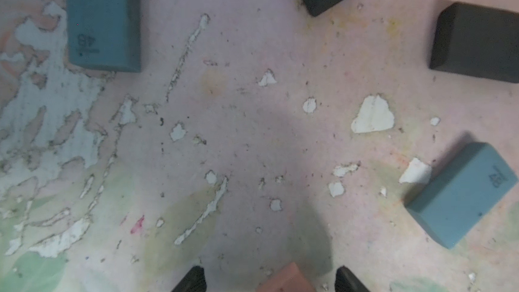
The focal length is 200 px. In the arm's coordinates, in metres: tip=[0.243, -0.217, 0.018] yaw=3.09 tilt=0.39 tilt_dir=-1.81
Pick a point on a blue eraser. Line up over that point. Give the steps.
Blue eraser: pixel (465, 191)
Going straight down, the gripper lands at: (271, 257)
Offset right in the image: about 0.088 m
Offset up in the image: about 0.032 m
Image right, in the arm's axes = (cos(yaw), sin(yaw)) = (cos(3.09), sin(3.09)) = (-0.999, 0.052)
Image up, in the arm's axes = (-sin(yaw), cos(yaw)) = (-0.052, -0.999)
Move = offset right * image right + offset up * image up = 0.088 * (-0.999, 0.052) + 0.032 * (-0.052, -0.999) = (-0.090, -0.027) m
Goal = tip + move = (0.243, -0.217) + (-0.090, -0.027) = (0.153, -0.244) m
Distance to move = sqrt((-0.090)^2 + (-0.027)^2) = 0.094 m
Lined up to begin with (within 0.02 m)? 0.094 >= 0.02, so no
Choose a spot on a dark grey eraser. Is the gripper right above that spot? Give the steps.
Dark grey eraser: pixel (489, 42)
Going straight down, the gripper lands at: (271, 257)
Offset right in the image: about 0.093 m
Offset up in the image: about 0.093 m
Image right, in the arm's axes = (cos(yaw), sin(yaw)) = (cos(3.09), sin(3.09)) = (-0.999, 0.052)
Image up, in the arm's axes = (-sin(yaw), cos(yaw)) = (-0.052, -0.999)
Move = offset right * image right + offset up * image up = 0.093 * (-0.999, 0.052) + 0.093 * (-0.052, -0.999) = (-0.098, -0.088) m
Goal = tip + move = (0.243, -0.217) + (-0.098, -0.088) = (0.145, -0.305) m
Distance to move = sqrt((-0.098)^2 + (-0.088)^2) = 0.132 m
Lined up (within 0.02 m)? 0.132 >= 0.02, so no
